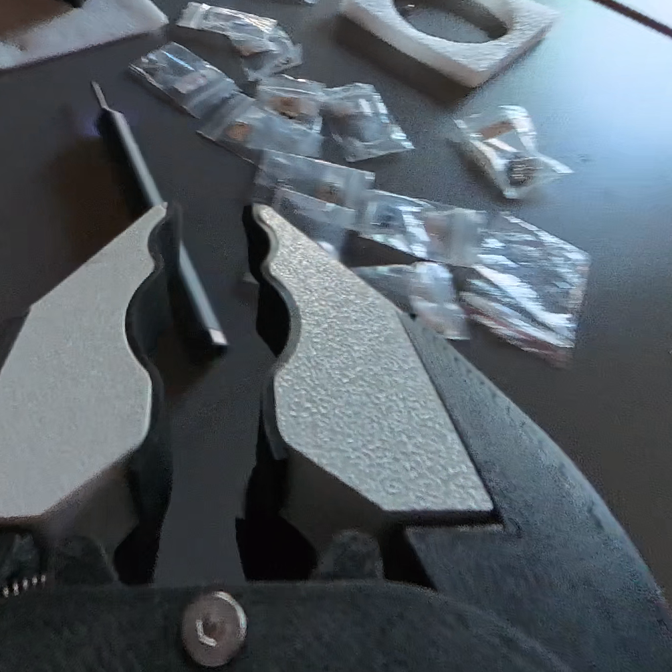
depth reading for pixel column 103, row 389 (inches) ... 3.0
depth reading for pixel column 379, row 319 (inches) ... 3.8
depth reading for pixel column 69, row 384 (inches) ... 3.0
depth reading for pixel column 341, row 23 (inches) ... 14.7
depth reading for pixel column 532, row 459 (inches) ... 3.2
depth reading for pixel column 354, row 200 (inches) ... 11.3
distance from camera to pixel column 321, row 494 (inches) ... 2.9
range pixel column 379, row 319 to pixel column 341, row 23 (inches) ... 14.1
